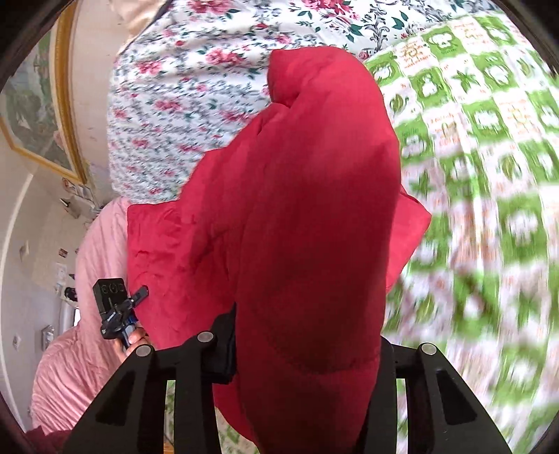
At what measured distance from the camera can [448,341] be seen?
0.099 metres

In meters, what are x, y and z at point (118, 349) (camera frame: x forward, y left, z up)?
(0.303, 0.345, -0.232)

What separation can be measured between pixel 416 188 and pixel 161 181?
23.85 inches

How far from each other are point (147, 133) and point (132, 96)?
0.331 ft

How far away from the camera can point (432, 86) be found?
4.89 inches

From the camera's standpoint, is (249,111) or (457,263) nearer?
(457,263)

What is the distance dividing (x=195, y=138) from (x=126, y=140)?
0.615ft

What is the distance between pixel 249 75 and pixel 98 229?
89.5 centimetres

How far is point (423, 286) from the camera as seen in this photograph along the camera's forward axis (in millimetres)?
132

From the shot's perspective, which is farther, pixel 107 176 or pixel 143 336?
pixel 107 176

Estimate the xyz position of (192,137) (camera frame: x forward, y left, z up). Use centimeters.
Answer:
(35.6, 17.7, 19.8)

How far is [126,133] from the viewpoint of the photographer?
334mm

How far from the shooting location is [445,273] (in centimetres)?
11.8

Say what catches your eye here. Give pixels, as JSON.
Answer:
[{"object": "jacket", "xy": [307, 195]}, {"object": "pink quilt", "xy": [87, 314]}]

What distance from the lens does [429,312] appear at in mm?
121

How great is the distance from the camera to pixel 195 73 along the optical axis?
0.220 meters

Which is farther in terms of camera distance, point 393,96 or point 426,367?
point 393,96

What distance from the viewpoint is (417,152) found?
0.152m
